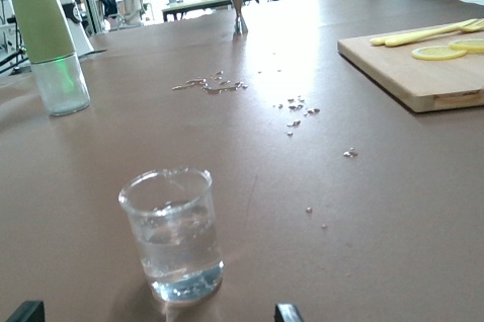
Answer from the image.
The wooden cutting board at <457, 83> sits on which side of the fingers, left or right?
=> Right
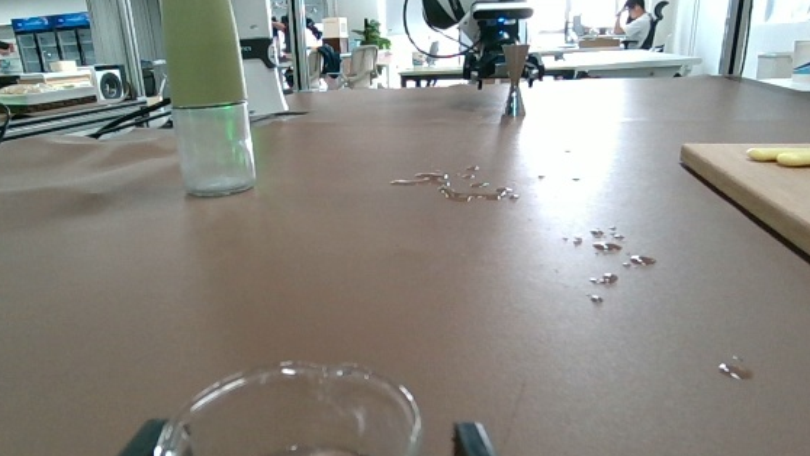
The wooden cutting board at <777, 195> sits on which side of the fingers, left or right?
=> Right
